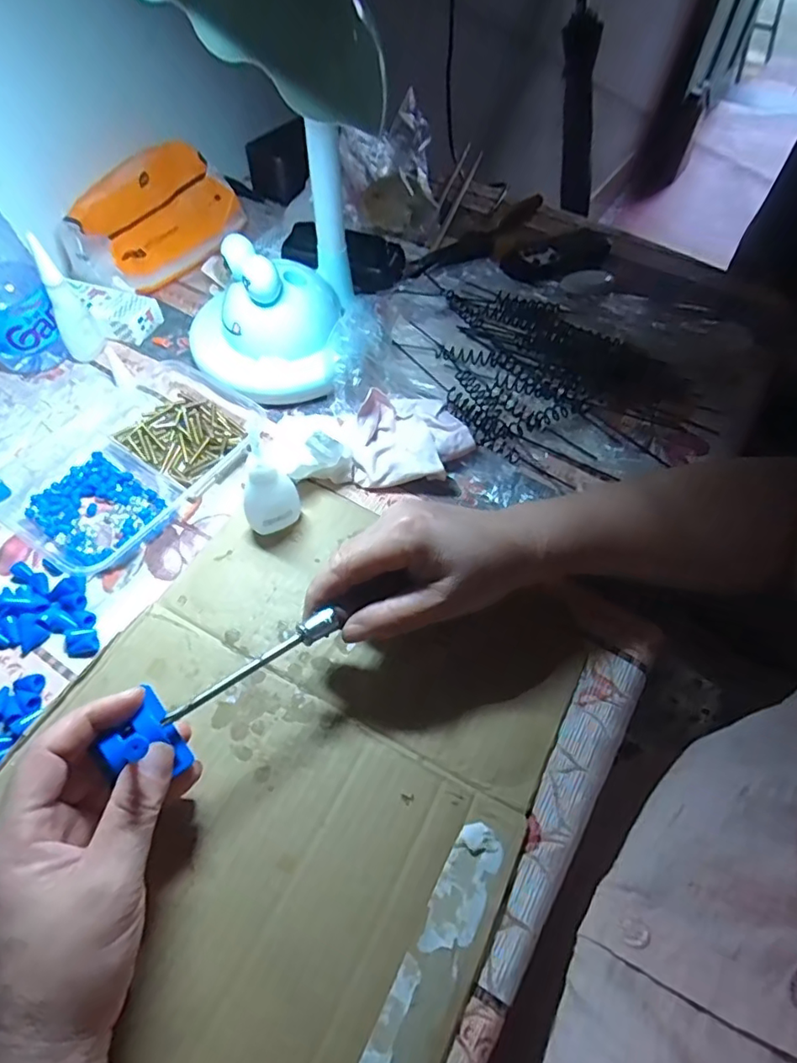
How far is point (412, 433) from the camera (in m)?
0.388
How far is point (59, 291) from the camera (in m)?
0.426
